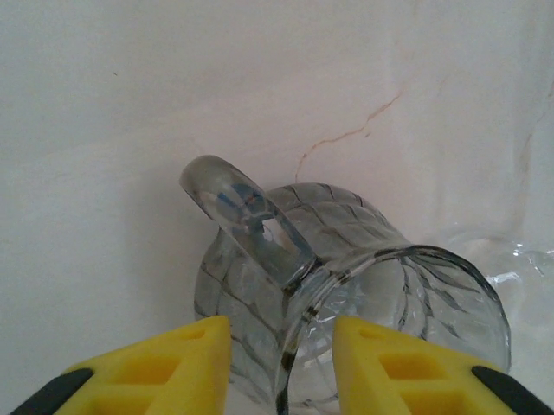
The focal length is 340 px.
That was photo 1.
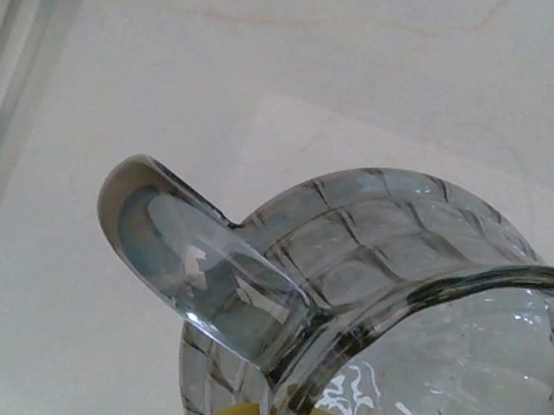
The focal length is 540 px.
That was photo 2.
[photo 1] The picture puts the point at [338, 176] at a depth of 187 mm.
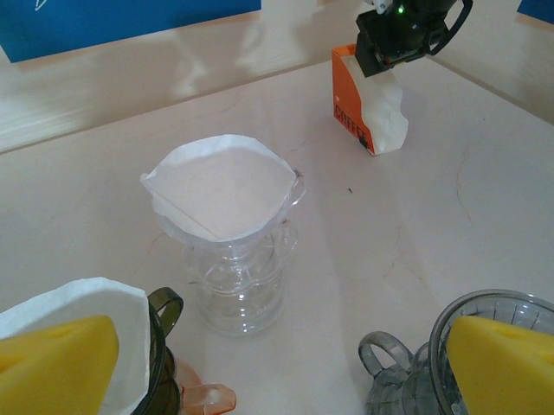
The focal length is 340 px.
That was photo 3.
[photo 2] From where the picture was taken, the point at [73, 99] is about 259 mm away.
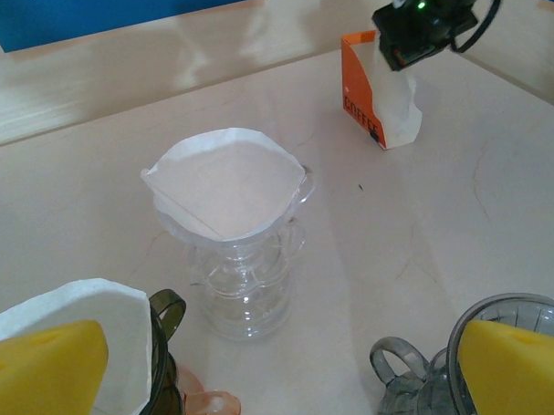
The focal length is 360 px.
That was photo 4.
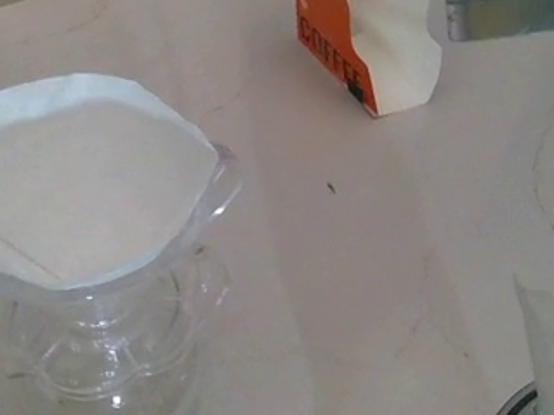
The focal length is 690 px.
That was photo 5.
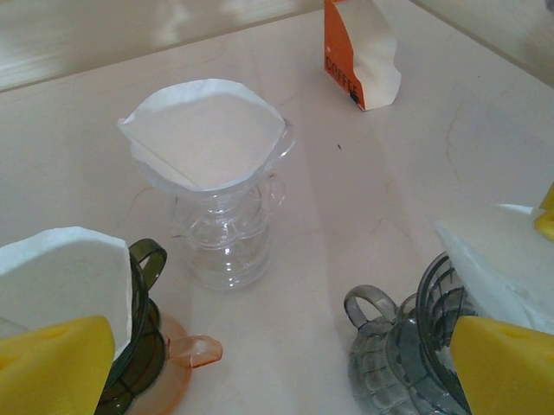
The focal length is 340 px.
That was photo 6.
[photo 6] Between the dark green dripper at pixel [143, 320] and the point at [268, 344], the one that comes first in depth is the dark green dripper at pixel [143, 320].
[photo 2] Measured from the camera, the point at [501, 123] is 239 mm away.
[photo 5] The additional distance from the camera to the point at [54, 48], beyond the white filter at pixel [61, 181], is 344 mm.
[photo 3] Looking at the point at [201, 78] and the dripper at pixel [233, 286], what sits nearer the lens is the dripper at pixel [233, 286].
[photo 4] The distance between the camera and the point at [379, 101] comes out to 509 mm.
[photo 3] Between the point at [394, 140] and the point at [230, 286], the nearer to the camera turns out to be the point at [230, 286].
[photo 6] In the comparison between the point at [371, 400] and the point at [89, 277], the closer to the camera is the point at [89, 277].
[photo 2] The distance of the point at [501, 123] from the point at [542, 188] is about 34 mm.
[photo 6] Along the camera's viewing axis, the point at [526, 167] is 480 mm out.
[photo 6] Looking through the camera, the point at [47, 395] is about 70 mm away.
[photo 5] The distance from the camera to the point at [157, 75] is 585 mm.
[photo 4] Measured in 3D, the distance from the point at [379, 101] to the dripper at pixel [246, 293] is 346 mm.
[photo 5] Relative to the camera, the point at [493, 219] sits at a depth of 503 mm.
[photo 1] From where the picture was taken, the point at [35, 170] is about 147 mm away.
